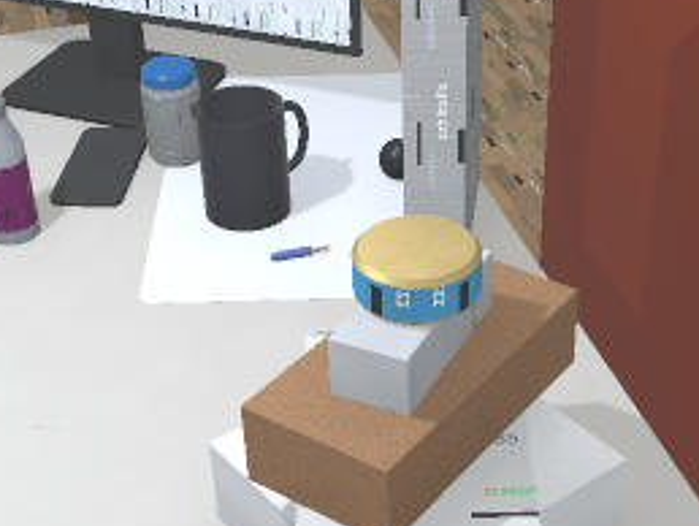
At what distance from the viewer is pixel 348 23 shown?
1539 mm

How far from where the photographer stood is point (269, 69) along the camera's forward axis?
5.722 feet

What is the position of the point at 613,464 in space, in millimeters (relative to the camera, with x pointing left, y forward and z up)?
(-187, 1025, -143)

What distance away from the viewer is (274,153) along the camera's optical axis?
4.643ft

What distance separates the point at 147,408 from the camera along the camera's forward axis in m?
1.22

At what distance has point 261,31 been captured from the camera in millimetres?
1588

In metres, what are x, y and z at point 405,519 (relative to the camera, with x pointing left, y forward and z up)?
(-0.036, 0.930, -0.164)

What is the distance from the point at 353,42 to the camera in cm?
154.9

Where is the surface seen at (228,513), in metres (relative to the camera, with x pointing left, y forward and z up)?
(0.090, 1.083, -0.187)

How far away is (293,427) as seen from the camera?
3.045ft

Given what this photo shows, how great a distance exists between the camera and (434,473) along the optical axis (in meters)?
0.94

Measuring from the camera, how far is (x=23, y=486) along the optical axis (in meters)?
1.14
